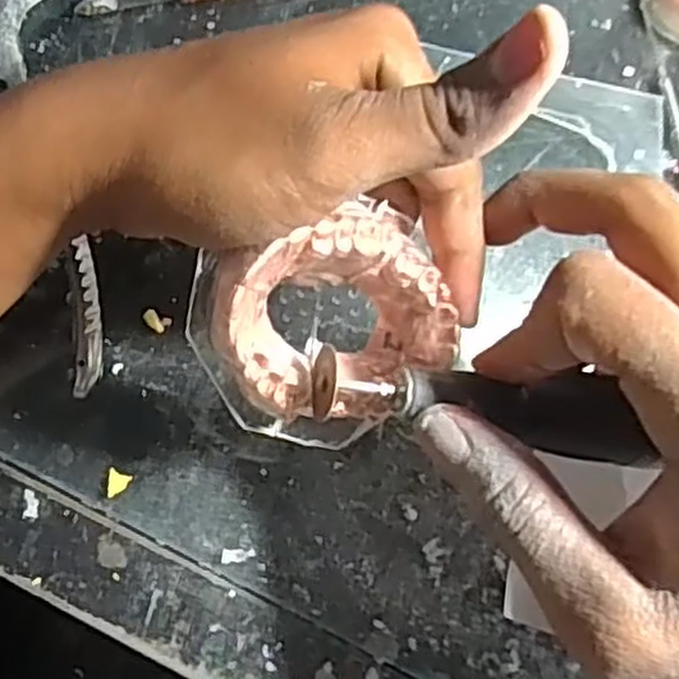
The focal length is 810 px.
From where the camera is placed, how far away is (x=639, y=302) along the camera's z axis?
0.210m

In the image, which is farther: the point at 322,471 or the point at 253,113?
the point at 322,471

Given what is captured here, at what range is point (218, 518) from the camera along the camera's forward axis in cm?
29.0

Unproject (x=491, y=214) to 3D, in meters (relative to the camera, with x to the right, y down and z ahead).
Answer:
(0.044, -0.039, 0.258)

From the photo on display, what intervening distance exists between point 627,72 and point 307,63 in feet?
0.695

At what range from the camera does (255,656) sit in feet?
0.935

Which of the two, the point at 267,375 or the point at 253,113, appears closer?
the point at 253,113

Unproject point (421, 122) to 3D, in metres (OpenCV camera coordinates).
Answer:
(0.019, -0.053, 0.202)

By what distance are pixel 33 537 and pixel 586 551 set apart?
0.174 m

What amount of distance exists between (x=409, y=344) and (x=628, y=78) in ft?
0.584

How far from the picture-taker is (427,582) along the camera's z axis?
0.302m

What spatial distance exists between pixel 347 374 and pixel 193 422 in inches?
2.65

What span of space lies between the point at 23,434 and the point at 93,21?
17.2 cm

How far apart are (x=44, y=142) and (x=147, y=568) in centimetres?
15.4

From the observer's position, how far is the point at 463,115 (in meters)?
0.200

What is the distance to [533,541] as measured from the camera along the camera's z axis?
22.4 cm

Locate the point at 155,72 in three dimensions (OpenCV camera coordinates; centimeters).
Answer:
(-4.9, -7.0, 20.4)

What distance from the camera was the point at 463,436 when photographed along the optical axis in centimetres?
23.7

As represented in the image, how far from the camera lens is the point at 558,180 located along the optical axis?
243 millimetres

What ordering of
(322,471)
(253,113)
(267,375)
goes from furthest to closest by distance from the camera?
(322,471) > (267,375) > (253,113)

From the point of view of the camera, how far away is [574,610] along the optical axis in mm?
217

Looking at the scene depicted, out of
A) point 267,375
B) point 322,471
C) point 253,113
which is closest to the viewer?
point 253,113
